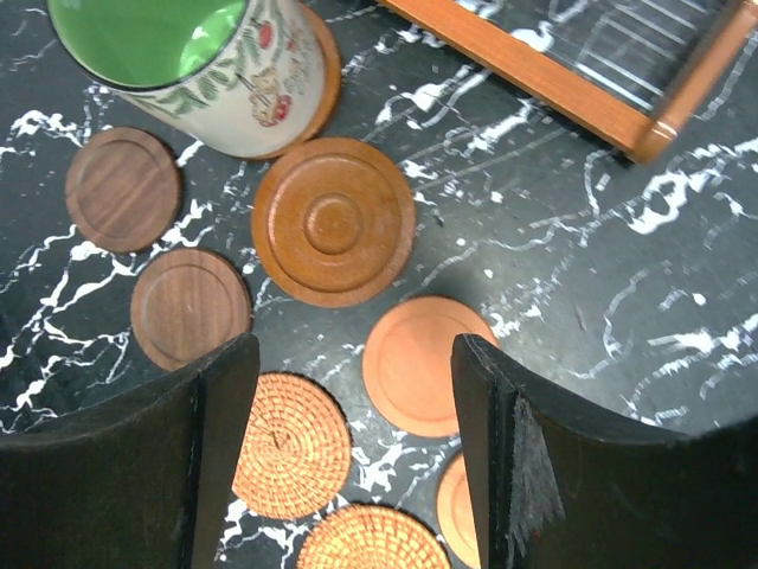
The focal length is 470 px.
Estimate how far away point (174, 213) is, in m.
0.33
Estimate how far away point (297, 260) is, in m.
0.31
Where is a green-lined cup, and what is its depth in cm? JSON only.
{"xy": [227, 70], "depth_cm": 20.6}
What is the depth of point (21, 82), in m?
0.35
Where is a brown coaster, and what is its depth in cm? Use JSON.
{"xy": [122, 180], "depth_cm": 32.9}
